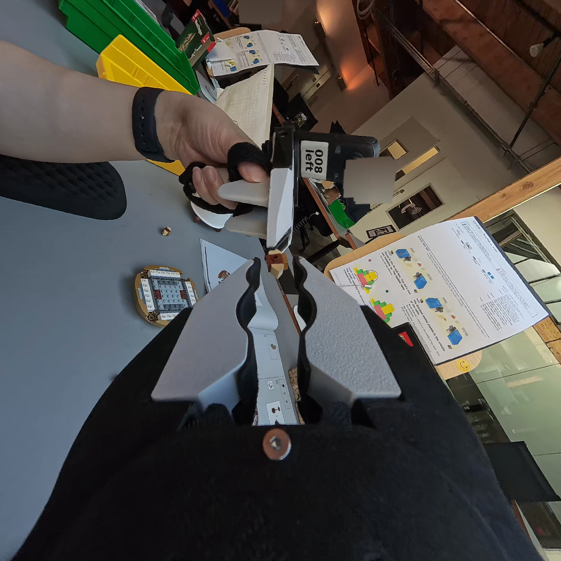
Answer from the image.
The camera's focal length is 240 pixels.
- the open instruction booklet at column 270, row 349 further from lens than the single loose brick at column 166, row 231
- yes
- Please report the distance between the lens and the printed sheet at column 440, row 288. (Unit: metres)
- about 0.531 m
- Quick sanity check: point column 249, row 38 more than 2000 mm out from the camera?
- no
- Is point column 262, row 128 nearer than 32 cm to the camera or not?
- no
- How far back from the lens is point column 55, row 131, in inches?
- about 9.1 in
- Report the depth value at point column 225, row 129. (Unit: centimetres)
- about 21.2 cm
